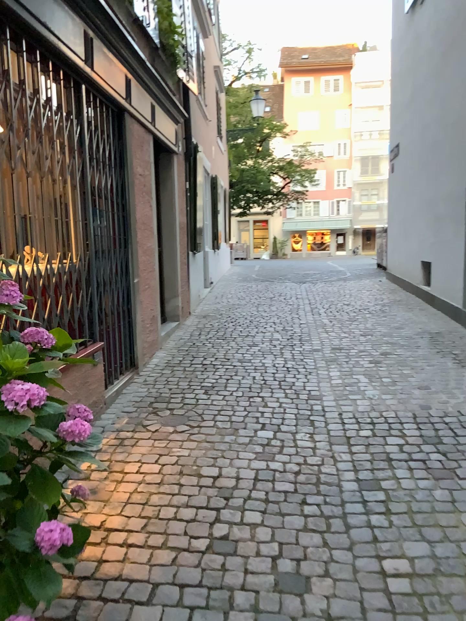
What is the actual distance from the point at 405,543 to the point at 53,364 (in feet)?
5.08

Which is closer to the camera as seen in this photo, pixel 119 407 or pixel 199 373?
pixel 119 407

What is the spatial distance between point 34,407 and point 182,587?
2.95ft

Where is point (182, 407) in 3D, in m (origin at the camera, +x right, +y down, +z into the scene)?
(-0.34, 0.72, 3.56)

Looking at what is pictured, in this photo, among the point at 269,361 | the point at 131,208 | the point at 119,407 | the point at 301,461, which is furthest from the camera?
the point at 269,361

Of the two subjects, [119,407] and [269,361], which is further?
[269,361]

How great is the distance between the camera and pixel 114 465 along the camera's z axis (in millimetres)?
2684

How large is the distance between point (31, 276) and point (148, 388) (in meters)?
1.57

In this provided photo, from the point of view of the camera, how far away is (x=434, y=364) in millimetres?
4371

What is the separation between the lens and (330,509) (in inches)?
91.2

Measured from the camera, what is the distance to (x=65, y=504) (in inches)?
60.7

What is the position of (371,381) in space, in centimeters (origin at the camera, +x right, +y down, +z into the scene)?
(109, 60, 402)

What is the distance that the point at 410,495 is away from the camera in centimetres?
239

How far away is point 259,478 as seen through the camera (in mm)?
2592

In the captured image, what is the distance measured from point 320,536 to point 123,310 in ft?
8.27

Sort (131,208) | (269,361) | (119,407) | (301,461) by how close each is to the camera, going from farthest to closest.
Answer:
(269,361), (131,208), (119,407), (301,461)

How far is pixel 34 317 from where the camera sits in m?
2.68

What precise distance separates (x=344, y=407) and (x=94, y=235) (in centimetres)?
207

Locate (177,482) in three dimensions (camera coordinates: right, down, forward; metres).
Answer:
(-0.27, 0.88, 2.53)

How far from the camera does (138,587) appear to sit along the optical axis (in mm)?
1814

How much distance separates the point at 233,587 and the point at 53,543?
90 cm

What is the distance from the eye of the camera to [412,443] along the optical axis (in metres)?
2.89
